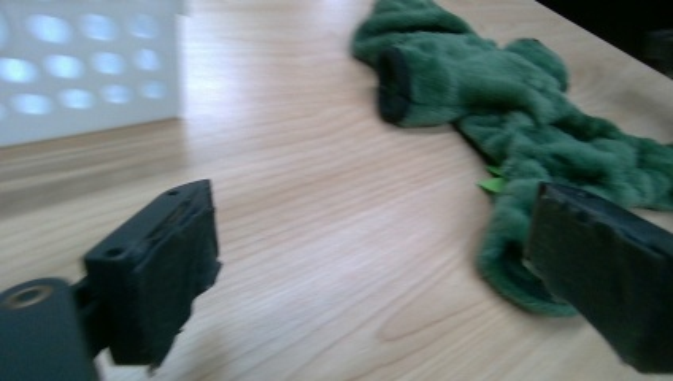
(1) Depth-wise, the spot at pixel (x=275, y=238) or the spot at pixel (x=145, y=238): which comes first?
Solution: the spot at pixel (x=145, y=238)
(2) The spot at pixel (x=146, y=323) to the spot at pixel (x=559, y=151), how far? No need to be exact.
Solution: 21 centimetres
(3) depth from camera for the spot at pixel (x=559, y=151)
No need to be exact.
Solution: 19 centimetres
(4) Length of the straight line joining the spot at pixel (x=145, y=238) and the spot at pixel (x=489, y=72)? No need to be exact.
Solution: 24 centimetres
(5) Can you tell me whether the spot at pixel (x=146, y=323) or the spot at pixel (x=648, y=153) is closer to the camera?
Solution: the spot at pixel (x=146, y=323)
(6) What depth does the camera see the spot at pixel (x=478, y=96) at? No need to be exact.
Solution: 23 centimetres
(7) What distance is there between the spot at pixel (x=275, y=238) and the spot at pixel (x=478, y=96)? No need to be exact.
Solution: 17 centimetres
